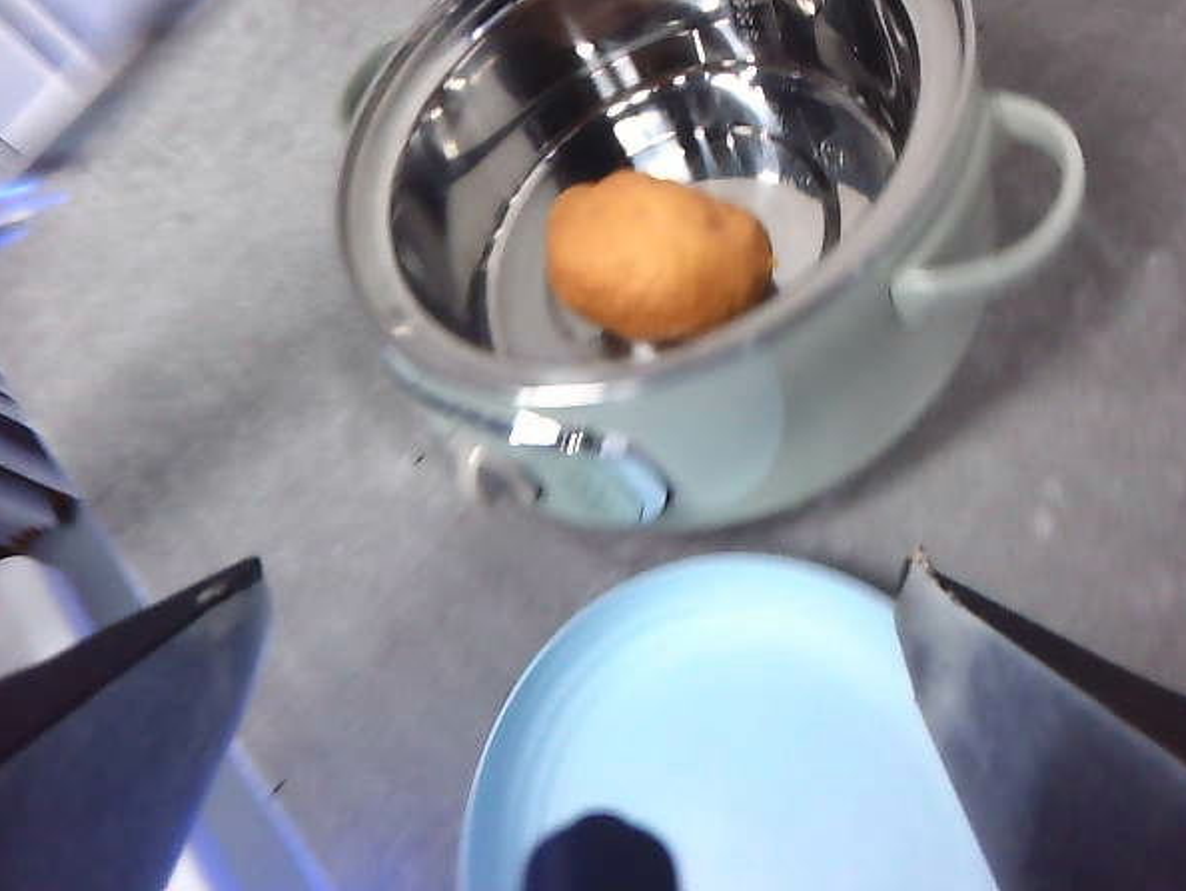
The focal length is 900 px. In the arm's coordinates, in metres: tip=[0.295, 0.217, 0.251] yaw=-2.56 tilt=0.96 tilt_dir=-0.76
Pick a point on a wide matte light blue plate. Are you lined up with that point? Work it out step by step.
Wide matte light blue plate: at (731, 734)
Going straight down, the gripper lands at: (785, 807)
Gap right in the picture ≈ -0.017 m
Gap up in the picture ≈ 0.025 m
Picture right, in the arm's axes = (cos(yaw), sin(yaw)) = (cos(-2.56), sin(-2.56)) = (-0.836, -0.549)
Picture up, in the arm's axes = (-sin(yaw), cos(yaw)) = (0.549, -0.836)
Move = gap right * picture right + gap up * picture up = -0.017 * (-0.836, -0.549) + 0.025 * (0.549, -0.836) = (0.028, -0.012) m
Target = tip + move = (0.295, 0.217) + (0.028, -0.012) = (0.323, 0.205) m
Length of the move = sqrt(0.028^2 + (-0.012)^2) = 0.030 m
Lined up (within 0.02 m)? 0.030 >= 0.02, so no
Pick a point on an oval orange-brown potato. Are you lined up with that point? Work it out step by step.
Oval orange-brown potato: at (655, 258)
Going straight down, the gripper lands at: (785, 807)
Gap right in the picture ≈ -0.014 m
Gap up in the picture ≈ 0.170 m
Picture right, in the arm's axes = (cos(yaw), sin(yaw)) = (cos(-2.56), sin(-2.56)) = (-0.836, -0.549)
Picture up, in the arm's axes = (-sin(yaw), cos(yaw)) = (0.549, -0.836)
Move = gap right * picture right + gap up * picture up = -0.014 * (-0.836, -0.549) + 0.170 * (0.549, -0.836) = (0.105, -0.134) m
Target = tip + move = (0.295, 0.217) + (0.105, -0.134) = (0.400, 0.083) m
Length of the move = sqrt(0.105^2 + (-0.134)^2) = 0.170 m
Lined up (within 0.02 m)? 0.170 >= 0.02, so no
